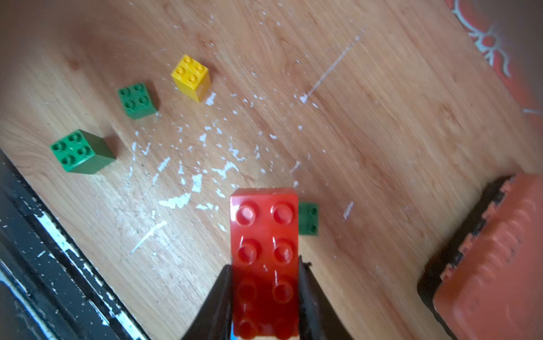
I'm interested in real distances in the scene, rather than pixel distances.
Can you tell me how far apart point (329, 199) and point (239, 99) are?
0.192 metres

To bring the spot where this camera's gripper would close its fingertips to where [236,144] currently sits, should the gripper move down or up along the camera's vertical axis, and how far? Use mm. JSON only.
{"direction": "up", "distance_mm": 80}

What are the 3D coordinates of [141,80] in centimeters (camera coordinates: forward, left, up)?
(25.5, 16.7, 10.8)

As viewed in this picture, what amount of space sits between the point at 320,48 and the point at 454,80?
0.895ft

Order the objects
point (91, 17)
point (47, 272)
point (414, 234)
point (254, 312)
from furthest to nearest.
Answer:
point (414, 234) → point (91, 17) → point (47, 272) → point (254, 312)

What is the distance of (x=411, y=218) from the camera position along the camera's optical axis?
308 mm

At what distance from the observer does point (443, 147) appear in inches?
13.24

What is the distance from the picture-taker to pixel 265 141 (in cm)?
27.7

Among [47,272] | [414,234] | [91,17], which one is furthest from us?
[414,234]

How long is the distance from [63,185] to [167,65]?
7.39 inches

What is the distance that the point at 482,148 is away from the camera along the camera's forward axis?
1.157ft

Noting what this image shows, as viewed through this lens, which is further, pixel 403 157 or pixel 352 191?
pixel 403 157

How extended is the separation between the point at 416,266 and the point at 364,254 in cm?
9.2

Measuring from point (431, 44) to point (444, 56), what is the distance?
3.2 centimetres

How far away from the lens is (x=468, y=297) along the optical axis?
250 millimetres

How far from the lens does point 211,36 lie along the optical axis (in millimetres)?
280

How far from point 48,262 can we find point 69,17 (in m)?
0.283

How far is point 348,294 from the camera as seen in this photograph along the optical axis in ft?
0.901

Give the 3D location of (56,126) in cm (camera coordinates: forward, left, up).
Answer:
(23.0, 25.5, 4.5)

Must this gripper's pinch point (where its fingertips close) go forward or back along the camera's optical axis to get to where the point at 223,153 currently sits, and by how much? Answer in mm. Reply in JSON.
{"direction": "forward", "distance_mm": 169}

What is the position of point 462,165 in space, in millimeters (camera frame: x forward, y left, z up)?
(340, -351, 2)

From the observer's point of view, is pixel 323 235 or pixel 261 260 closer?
pixel 261 260

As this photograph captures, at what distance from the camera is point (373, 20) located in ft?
1.115

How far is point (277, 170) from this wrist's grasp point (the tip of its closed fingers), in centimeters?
18.6

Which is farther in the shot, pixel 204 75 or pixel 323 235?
pixel 323 235

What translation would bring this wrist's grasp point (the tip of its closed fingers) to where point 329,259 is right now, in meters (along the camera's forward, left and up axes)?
(0.180, -0.091, -0.075)

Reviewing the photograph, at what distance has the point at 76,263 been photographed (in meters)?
0.220
